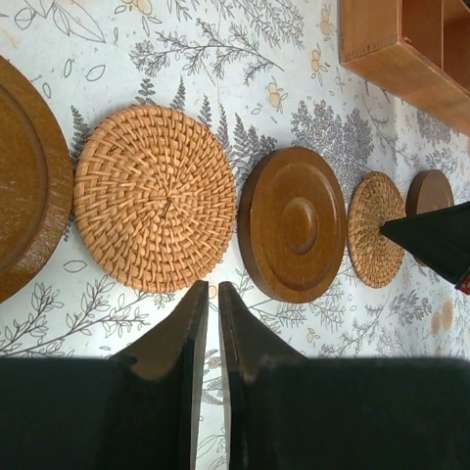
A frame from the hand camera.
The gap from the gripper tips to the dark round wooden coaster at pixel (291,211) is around 13.4 centimetres.
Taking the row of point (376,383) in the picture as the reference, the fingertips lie above it.
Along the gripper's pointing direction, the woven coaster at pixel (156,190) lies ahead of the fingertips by 6.3 centimetres.
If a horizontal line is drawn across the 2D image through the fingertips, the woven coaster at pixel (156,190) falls above it.
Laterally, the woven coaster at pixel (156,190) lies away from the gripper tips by 2.9 centimetres to the left.
